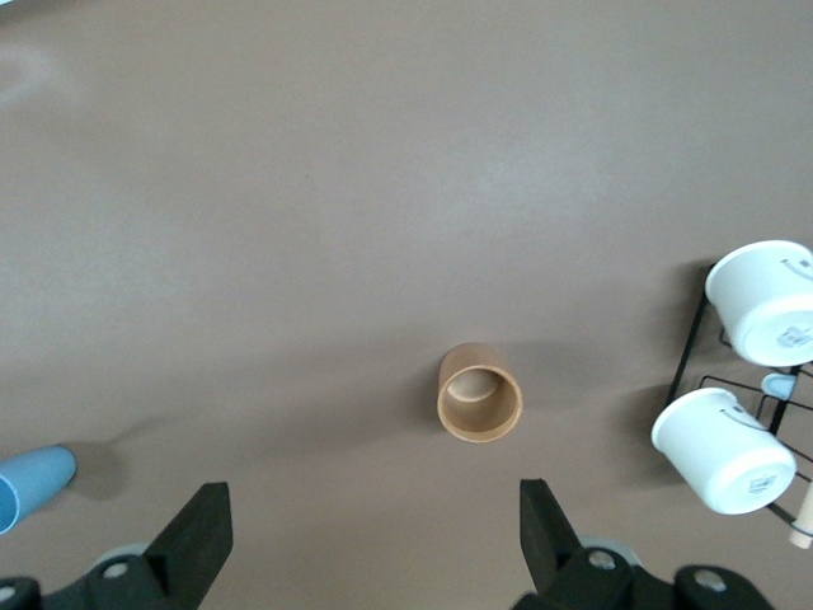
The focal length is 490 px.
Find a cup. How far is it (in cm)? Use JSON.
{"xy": [734, 464], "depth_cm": 43.2}
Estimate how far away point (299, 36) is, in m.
0.568
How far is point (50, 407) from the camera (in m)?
0.645
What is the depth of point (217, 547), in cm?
13.9
